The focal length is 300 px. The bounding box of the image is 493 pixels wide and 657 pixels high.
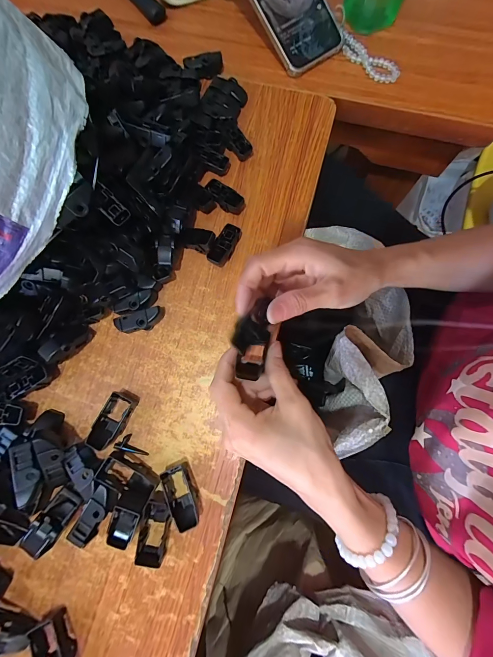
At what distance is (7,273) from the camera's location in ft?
0.753

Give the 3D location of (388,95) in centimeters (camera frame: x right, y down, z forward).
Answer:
(17.0, -28.0, 34.3)

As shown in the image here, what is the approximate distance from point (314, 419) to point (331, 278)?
10.4 centimetres

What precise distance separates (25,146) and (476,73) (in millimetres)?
485

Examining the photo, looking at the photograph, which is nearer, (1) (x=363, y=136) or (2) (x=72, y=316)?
(2) (x=72, y=316)

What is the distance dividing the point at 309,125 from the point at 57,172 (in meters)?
0.277

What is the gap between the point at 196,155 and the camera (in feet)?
1.046

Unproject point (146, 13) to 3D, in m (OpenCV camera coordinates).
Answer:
(-0.129, -0.410, 0.373)

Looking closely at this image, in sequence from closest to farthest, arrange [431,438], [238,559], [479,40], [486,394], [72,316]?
[486,394] → [431,438] → [72,316] → [479,40] → [238,559]

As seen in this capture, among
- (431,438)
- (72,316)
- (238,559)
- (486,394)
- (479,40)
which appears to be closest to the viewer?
(486,394)

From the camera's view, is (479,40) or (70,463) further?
(479,40)

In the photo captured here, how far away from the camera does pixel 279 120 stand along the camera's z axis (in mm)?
343

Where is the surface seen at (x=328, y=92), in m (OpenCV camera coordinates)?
(0.100, -0.288, 0.350)

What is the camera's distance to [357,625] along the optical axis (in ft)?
1.282

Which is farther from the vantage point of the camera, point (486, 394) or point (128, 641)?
point (128, 641)

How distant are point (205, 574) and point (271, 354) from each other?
203 millimetres

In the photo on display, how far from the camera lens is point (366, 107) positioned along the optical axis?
0.348 metres

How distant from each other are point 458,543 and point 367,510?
71 mm

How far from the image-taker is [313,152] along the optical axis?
0.333 metres

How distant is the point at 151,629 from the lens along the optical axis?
0.871 feet

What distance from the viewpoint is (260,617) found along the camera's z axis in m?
0.422

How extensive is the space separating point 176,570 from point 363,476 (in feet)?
0.770

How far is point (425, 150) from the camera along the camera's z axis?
0.394 metres
